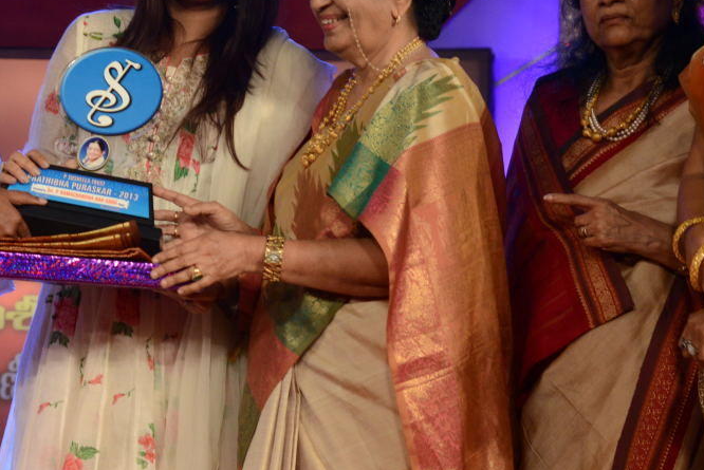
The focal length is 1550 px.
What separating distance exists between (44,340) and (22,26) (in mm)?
3886

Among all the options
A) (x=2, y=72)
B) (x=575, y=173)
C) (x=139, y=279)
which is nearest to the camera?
(x=139, y=279)

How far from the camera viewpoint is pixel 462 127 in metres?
3.09

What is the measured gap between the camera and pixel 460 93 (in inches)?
122

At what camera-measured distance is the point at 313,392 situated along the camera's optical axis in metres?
3.04

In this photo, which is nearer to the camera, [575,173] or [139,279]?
[139,279]

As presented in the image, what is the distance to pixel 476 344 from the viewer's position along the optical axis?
3.06 m

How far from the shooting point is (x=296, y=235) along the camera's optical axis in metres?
3.18

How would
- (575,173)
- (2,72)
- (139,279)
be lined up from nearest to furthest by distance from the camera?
(139,279)
(575,173)
(2,72)

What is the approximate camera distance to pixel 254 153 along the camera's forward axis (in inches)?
129

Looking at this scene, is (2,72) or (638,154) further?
(2,72)

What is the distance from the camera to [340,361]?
3.05m

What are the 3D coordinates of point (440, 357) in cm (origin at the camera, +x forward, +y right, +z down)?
(301, 17, 24)

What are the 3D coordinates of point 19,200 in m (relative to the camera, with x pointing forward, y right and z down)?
(2.88, -0.63, -0.07)

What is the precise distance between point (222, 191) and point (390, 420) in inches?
24.4

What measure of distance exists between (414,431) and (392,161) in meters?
0.53

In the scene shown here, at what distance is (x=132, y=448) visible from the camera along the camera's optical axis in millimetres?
3075

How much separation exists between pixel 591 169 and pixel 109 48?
1056 millimetres

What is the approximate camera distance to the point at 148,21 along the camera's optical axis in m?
3.32

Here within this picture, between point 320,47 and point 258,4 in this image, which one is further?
point 320,47

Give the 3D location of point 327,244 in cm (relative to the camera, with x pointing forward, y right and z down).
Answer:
(303, -5, 2)

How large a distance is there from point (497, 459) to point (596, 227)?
516mm

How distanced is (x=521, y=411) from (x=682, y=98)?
0.75 metres
